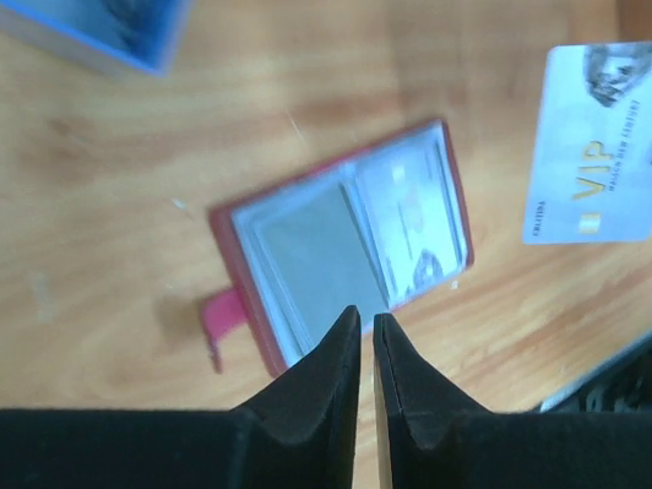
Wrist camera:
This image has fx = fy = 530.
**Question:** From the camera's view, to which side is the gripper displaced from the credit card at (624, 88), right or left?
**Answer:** left

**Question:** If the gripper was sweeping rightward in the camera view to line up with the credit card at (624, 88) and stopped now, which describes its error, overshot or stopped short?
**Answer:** stopped short

